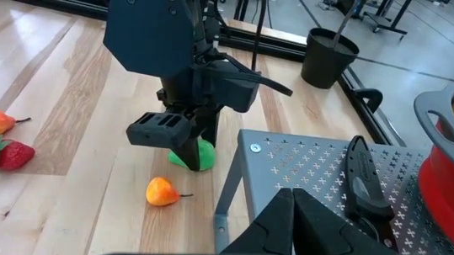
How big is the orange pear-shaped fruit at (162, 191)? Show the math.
True size ≈ 3.0 cm
Edge pixels: (148, 202), (171, 185)
Apparent size = √((171 − 148)² + (202 − 185)²) = 29 px
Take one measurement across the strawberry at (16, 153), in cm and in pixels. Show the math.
True size ≈ 2.9 cm
Edge pixels: (16, 141), (16, 169)
Apparent size = 169 − 141 = 28 px
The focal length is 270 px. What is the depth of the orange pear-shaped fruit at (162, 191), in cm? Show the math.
Distance = focal length × true size ÷ apparent size = 270 × 3.0 ÷ 29 = 27.9 cm
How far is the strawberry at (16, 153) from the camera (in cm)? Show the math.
Distance = focal length × true size ÷ apparent size = 270 × 2.9 ÷ 28 = 28.0 cm
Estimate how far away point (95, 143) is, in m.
0.346
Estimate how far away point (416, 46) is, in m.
4.507
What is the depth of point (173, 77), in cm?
28.4
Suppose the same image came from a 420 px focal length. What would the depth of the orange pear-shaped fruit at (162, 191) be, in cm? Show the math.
Distance = focal length × true size ÷ apparent size = 420 × 3.0 ÷ 29 = 43.4 cm
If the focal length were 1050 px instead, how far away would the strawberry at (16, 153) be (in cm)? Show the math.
Distance = focal length × true size ÷ apparent size = 1050 × 2.9 ÷ 28 = 108.8 cm
